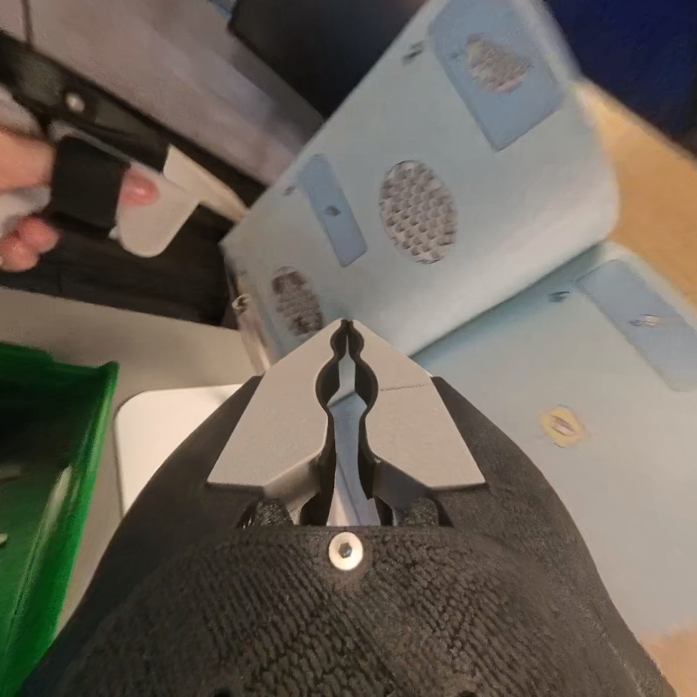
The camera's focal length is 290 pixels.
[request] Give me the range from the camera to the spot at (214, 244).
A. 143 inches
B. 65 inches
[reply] B.
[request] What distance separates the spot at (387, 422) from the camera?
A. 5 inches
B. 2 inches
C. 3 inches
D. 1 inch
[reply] C.
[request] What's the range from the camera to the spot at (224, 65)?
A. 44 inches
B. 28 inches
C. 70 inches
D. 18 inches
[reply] C.
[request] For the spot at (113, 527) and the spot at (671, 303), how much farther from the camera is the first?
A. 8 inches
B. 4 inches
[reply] B.
